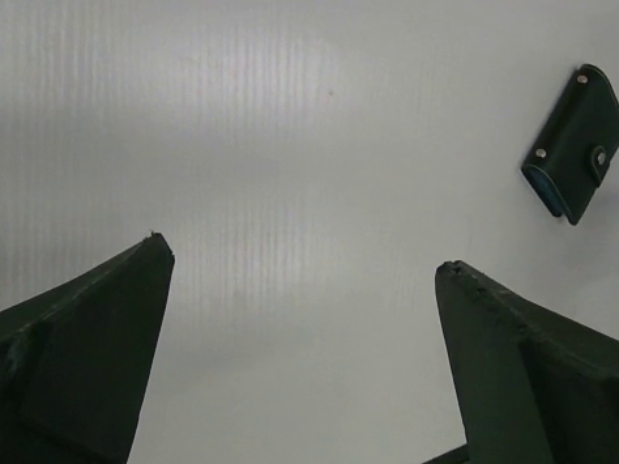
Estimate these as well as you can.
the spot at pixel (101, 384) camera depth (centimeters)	11.0
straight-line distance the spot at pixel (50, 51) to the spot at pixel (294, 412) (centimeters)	22.5
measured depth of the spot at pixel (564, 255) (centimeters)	43.4
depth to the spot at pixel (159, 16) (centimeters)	22.0
